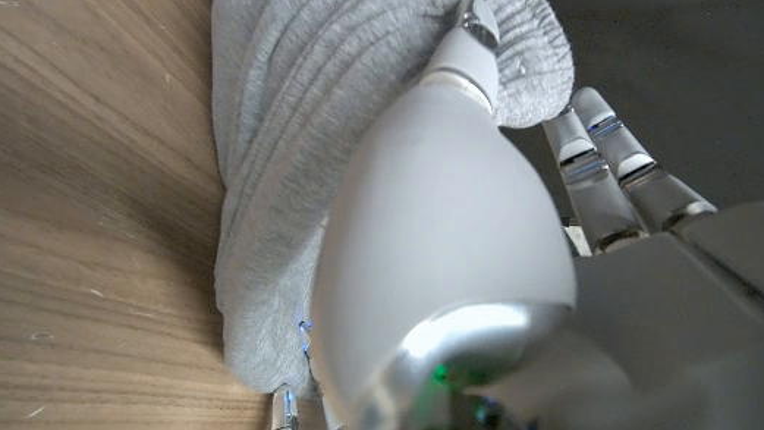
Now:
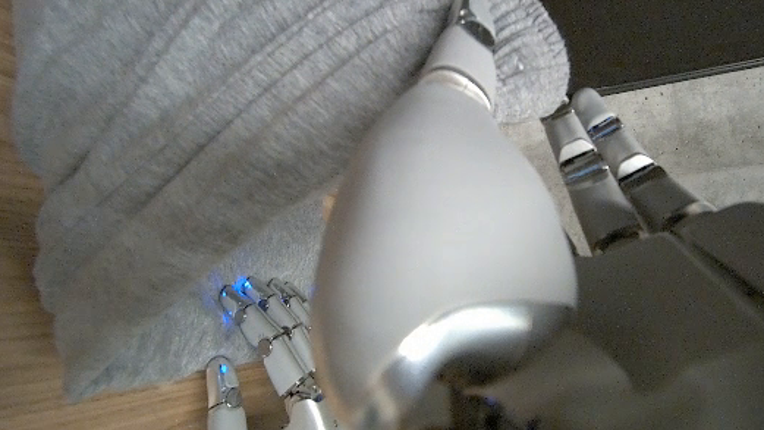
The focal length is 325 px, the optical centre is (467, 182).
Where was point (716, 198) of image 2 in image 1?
hidden
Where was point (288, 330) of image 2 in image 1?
hidden
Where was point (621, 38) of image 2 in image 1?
hidden
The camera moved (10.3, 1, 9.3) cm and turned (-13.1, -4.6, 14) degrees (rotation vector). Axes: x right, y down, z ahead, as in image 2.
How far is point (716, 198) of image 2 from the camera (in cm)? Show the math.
In image 1: hidden, so can't triangulate
Depth ≈ 70.9 cm
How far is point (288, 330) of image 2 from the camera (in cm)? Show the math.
In image 1: hidden, so can't triangulate
Depth ≈ 27.1 cm
